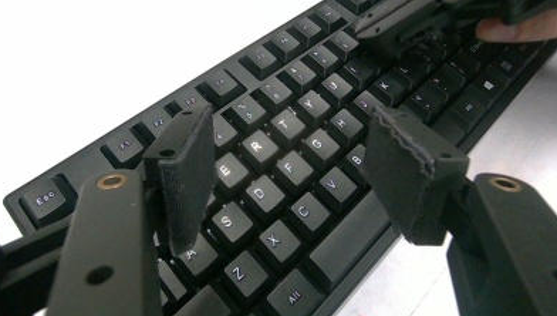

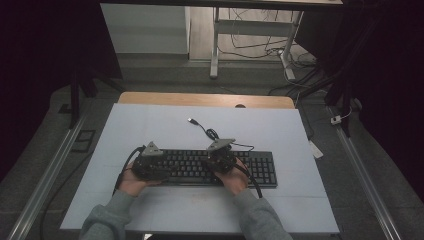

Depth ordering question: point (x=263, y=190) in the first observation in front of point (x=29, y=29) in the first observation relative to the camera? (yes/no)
yes
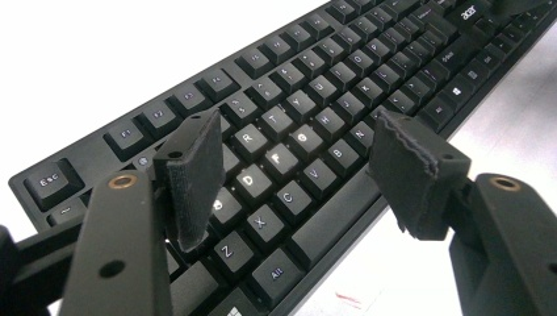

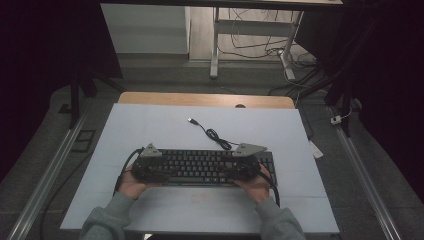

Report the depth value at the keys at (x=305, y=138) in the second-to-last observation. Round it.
~15 centimetres
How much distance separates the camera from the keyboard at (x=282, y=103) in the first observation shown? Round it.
~16 centimetres
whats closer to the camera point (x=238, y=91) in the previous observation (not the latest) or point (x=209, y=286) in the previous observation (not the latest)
point (x=209, y=286) in the previous observation (not the latest)
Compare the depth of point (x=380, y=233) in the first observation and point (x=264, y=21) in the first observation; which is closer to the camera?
point (x=380, y=233) in the first observation
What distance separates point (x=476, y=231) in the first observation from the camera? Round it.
~7 centimetres
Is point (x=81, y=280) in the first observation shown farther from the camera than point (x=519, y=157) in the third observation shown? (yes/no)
no
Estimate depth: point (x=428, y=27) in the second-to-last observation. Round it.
~21 centimetres
